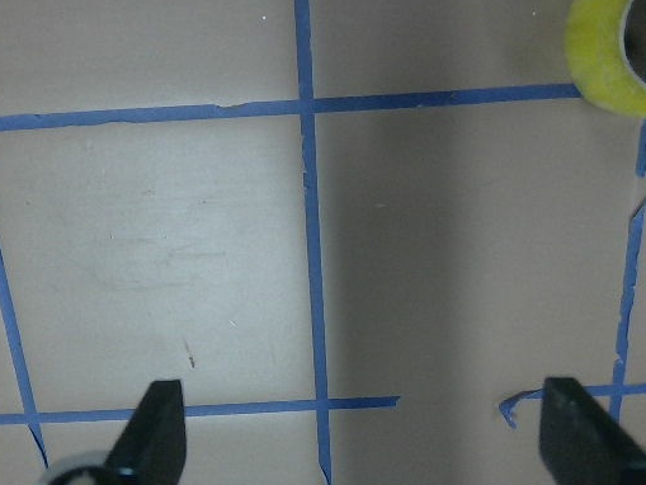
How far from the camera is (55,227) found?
424 mm

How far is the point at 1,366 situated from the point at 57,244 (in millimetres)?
111

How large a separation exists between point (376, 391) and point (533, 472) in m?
0.15

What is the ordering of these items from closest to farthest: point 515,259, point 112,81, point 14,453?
point 112,81, point 515,259, point 14,453

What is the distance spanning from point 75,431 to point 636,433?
44.8 centimetres

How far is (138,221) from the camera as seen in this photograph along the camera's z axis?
0.42m

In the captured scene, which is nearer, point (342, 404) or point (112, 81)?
point (112, 81)

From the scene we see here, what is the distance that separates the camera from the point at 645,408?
0.47 m

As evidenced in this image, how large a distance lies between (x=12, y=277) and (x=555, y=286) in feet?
1.33

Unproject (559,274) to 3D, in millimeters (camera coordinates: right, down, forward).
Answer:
(175, 24, 441)

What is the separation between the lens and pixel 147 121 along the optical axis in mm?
408

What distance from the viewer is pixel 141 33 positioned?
1.293 ft

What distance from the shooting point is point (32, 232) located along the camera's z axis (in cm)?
42.5

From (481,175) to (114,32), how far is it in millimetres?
271

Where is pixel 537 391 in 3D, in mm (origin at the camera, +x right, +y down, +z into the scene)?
(168, 117, 462)

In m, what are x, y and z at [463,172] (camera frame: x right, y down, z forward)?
(0.100, -0.050, 0.422)

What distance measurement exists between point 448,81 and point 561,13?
0.09 meters

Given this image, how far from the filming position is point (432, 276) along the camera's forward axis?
0.44 m

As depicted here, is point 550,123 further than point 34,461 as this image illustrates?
No

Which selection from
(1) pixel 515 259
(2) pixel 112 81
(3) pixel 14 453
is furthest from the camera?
(3) pixel 14 453

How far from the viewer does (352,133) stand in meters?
0.41

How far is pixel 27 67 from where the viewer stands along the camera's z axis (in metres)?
0.40

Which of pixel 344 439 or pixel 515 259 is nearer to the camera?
pixel 515 259
